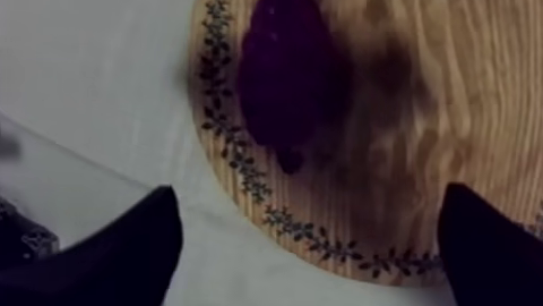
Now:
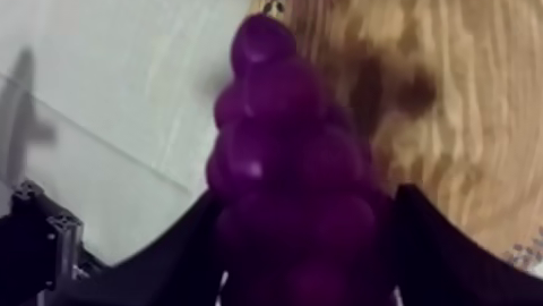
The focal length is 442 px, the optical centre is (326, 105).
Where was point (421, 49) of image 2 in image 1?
[391, 16]
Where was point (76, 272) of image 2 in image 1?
hidden
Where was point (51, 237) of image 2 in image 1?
[26, 256]
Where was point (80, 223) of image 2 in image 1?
[55, 239]
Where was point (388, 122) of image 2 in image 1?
[363, 101]
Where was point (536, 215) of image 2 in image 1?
[536, 189]
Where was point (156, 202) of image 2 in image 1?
hidden
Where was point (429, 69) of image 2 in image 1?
[401, 38]
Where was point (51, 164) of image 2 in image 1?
[19, 181]
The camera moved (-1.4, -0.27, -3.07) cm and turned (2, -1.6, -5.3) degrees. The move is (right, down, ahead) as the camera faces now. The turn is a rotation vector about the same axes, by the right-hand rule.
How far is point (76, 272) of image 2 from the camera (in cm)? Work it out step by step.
Match in image 1: hidden, so can't triangulate
Depth ≈ 39.9 cm
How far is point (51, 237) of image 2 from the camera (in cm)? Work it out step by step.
Match in image 1: (26, 256)
Lens distortion: too large to triangulate
Depth ≈ 35.8 cm
